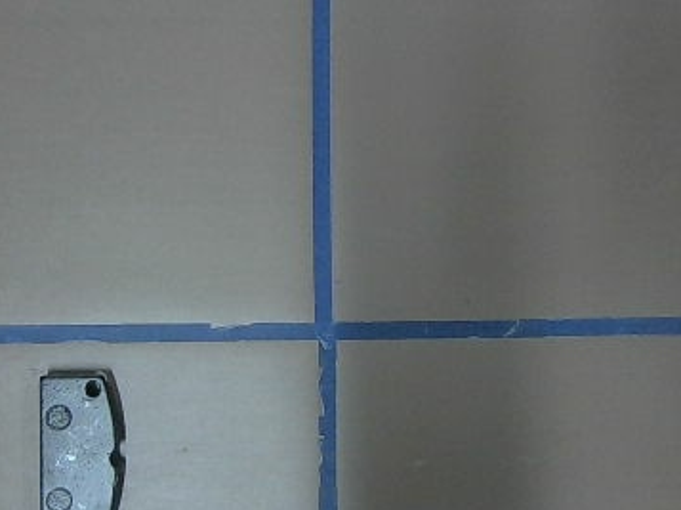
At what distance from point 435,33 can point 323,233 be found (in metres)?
0.13

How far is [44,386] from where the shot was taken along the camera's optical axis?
477 mm

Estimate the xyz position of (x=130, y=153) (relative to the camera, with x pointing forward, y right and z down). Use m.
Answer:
(0.483, -0.115, -0.055)

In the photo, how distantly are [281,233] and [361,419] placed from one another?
11.1 cm

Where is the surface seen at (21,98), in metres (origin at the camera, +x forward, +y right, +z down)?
(0.481, -0.173, -0.085)

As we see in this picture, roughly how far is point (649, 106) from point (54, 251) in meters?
0.34

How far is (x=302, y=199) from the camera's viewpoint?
485 mm

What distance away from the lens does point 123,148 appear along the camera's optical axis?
48.3cm

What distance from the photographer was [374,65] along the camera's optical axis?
1.585 ft

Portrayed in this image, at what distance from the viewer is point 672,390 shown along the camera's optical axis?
491 millimetres

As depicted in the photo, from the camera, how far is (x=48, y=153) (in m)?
0.48

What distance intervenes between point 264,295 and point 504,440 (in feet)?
0.51

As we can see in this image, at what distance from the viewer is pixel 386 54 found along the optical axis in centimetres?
48.3

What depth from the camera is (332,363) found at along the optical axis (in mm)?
488

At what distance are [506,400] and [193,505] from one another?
18.2 centimetres

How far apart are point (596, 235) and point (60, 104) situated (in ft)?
0.99

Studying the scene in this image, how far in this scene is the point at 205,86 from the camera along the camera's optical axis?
0.48m

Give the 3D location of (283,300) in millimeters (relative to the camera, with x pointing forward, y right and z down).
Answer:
(487, -31, 25)
